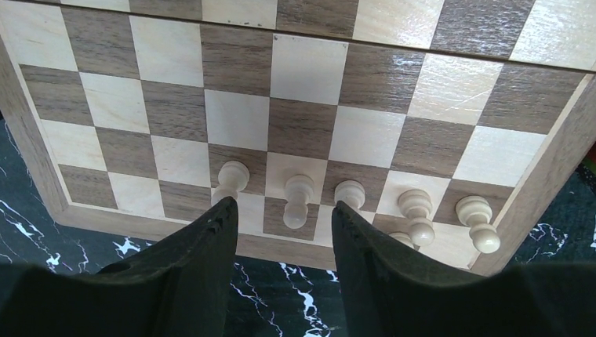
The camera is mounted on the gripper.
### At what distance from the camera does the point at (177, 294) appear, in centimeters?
About 6.7 centimeters.

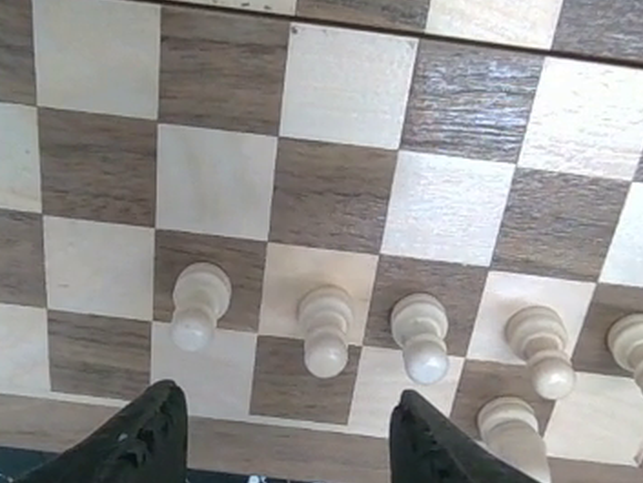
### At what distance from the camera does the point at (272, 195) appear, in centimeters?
About 20.9 centimeters.

